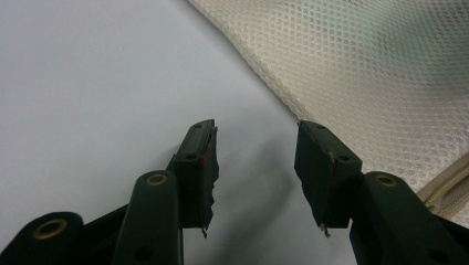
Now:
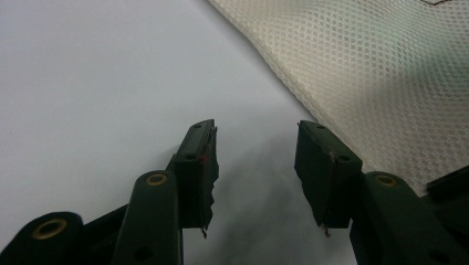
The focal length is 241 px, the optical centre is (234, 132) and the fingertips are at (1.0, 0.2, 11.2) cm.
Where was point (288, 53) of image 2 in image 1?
[264, 47]
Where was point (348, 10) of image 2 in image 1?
[326, 0]
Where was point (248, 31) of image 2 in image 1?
[223, 26]
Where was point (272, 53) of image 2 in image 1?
[248, 48]
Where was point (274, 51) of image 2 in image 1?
[251, 45]
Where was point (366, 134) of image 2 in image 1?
[346, 128]
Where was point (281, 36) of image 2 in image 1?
[257, 30]
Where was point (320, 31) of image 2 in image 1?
[297, 23]
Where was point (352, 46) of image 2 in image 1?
[331, 38]
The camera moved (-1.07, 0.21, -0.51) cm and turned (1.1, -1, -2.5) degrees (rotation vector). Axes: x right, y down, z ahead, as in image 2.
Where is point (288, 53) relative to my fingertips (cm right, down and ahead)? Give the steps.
Match in image 1: (264, 47)
Lens distortion: small
With the camera's turn undone = (264, 47) rotated by (-1.1, 1, 2.5) degrees = (272, 53)
Parallax in x = 272 - 288 = -16 px
Pixels from centre = 272 - 234 = 38 px
Depth = (focal length · move right - pixels from centre · move ahead) / parallax = (241 · (-1.07) - 38 · (-0.51)) / (-16) = (-257.87 - (-19.38)) / (-16) = -238.49 / (-16) = 14.9 cm
Right of the camera = (x - centre x) · depth / focal length = (288 - 234) · 14.9 / 241 = 3.3 cm
Down from the camera = (y - centre y) · depth / focal length = (53 - 132) · 14.9 / 241 = -4.9 cm
Offset = (right, down, depth) - fingertips = (3.3, -4.9, 14.9) - (1.0, 0.2, 11.2) = (2.3, -5.1, 3.7) cm
Between the fingers? no
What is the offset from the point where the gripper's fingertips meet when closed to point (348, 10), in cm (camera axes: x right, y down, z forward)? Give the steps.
Match in image 1: (326, 0)
Lens distortion: small
With the camera's turn undone = (326, 0) rotated by (-1.1, 1, 2.5) degrees = (335, 9)
Parallax in x = 335 - 348 = -13 px
Pixels from centre = 335 - 234 = 101 px
Depth = (focal length · move right - pixels from centre · move ahead) / parallax = (241 · (-1.07) - 101 · (-0.51)) / (-13) = (-257.87 - (-51.51)) / (-13) = -206.36 / (-13) = 15.9 cm
Right of the camera ≈ 7.6 cm
Down from the camera ≈ -8.2 cm
Offset = (right, down, depth) - fingertips = (7.6, -8.2, 15.9) - (1.0, 0.2, 11.2) = (6.6, -8.4, 4.7) cm
Between the fingers? no
